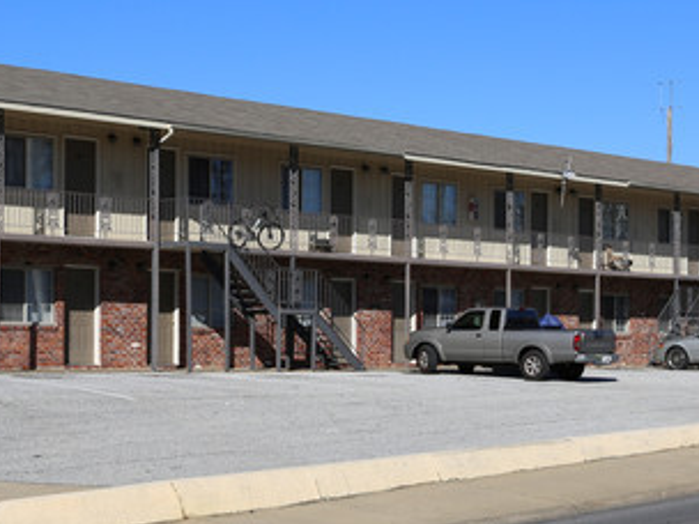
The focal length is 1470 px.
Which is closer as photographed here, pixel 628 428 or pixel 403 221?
pixel 628 428

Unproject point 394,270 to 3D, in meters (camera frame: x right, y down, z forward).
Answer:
(1.20, 0.21, 39.89)

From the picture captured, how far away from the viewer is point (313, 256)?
117 feet

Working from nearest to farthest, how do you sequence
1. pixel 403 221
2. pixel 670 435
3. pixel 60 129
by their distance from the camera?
1. pixel 670 435
2. pixel 60 129
3. pixel 403 221

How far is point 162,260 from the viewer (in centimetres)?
3417

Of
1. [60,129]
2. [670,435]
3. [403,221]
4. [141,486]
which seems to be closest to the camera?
[141,486]

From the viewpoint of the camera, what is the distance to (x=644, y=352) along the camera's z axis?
4822 centimetres

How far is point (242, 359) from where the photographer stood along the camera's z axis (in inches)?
1400

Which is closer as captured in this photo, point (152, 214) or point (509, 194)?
point (152, 214)

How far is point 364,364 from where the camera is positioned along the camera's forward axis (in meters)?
37.9

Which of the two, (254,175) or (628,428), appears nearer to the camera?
(628,428)

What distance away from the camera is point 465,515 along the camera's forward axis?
15.3 m

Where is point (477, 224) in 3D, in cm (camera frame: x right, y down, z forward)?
(365, -110, 4246)

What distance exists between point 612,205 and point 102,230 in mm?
20319

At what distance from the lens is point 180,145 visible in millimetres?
34809

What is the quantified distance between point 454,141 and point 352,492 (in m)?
29.2

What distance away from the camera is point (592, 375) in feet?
117

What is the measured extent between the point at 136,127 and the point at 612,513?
1966 centimetres

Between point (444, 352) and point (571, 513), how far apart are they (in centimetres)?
1808

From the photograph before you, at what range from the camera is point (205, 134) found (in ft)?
113

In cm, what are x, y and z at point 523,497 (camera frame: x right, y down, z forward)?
(191, 259, 1652)

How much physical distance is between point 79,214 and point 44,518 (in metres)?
18.9

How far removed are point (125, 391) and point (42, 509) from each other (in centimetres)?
1000
